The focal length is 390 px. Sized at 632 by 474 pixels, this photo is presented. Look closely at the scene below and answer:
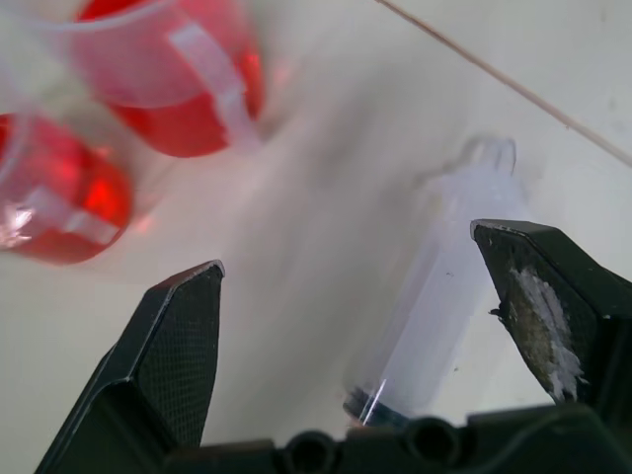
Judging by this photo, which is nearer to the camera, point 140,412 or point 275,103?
point 140,412

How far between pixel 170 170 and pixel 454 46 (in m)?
0.18

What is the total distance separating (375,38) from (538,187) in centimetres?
12.3

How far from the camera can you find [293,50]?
0.22 m

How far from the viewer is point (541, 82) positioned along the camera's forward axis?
0.732ft

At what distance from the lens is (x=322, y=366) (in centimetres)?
17.8

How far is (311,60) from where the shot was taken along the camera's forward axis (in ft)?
0.71

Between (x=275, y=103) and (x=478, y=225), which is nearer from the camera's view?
(x=478, y=225)

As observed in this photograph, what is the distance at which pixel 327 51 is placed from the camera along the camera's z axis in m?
0.22

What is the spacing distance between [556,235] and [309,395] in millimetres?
131

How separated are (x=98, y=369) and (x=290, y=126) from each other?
17.0cm

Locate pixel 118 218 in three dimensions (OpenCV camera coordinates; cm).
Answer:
(-10.0, -1.0, 20.3)

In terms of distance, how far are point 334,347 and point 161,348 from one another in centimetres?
12.4

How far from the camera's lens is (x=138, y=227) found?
0.20m

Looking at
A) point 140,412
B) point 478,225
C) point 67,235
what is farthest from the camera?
point 67,235

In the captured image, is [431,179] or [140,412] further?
[431,179]

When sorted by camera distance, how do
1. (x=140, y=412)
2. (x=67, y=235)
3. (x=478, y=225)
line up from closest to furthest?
(x=140, y=412) → (x=478, y=225) → (x=67, y=235)

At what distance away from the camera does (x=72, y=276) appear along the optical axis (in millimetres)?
185

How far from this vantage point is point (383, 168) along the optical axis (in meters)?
0.20

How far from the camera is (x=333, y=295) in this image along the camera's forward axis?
189mm

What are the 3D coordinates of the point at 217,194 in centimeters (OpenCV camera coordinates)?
(-4.8, -2.2, 20.2)

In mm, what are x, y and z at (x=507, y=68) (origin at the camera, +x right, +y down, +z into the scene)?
(114, -98, 224)

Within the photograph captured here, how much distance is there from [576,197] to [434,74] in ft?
0.34
